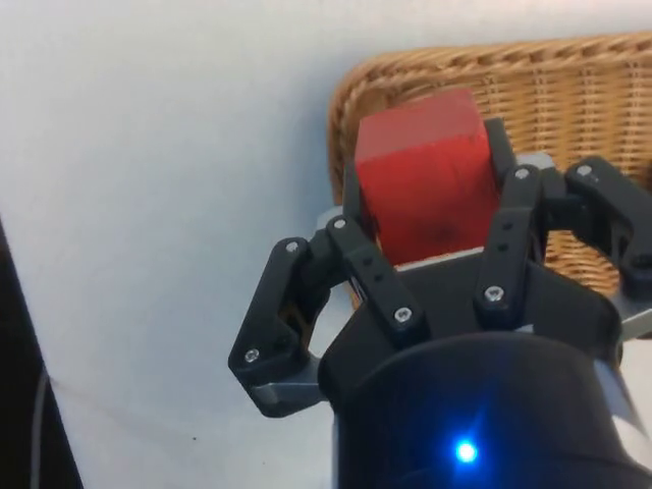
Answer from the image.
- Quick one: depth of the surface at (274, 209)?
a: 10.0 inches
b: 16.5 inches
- b: 16.5 inches
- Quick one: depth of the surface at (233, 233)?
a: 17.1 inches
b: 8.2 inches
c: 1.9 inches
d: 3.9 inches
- a: 17.1 inches
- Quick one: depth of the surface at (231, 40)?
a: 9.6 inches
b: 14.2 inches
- b: 14.2 inches
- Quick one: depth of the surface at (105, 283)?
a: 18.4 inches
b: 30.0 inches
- a: 18.4 inches
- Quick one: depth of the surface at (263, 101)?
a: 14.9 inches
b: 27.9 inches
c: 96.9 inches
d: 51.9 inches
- a: 14.9 inches
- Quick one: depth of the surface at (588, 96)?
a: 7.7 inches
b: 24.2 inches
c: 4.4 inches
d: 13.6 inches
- d: 13.6 inches
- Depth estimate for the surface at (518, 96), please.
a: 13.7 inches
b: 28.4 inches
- a: 13.7 inches
